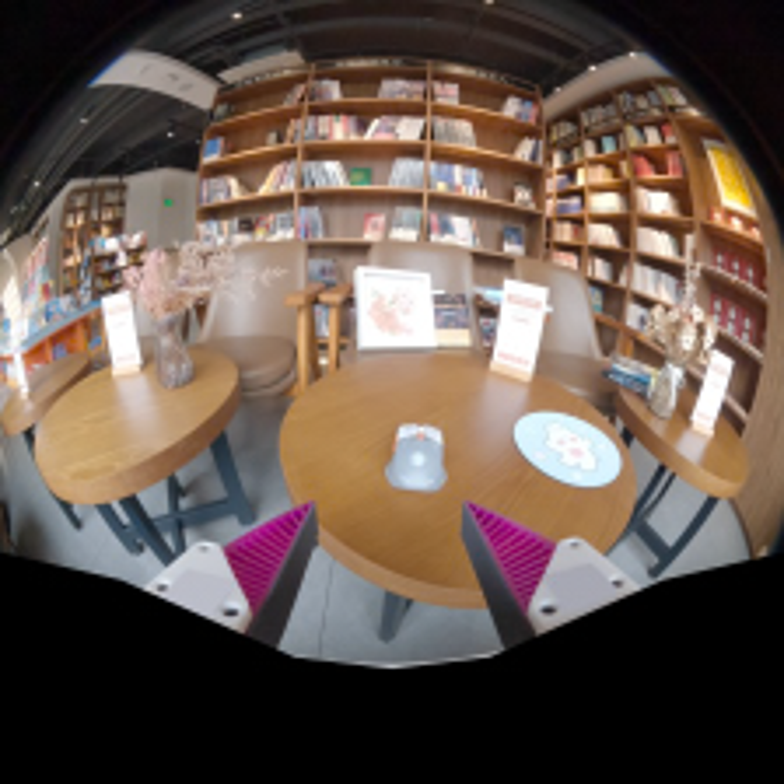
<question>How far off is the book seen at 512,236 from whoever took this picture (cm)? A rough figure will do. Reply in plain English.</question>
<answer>Roughly 190 centimeters.</answer>
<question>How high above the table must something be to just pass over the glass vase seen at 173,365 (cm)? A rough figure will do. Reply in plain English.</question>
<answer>It reaches 14 centimeters.</answer>
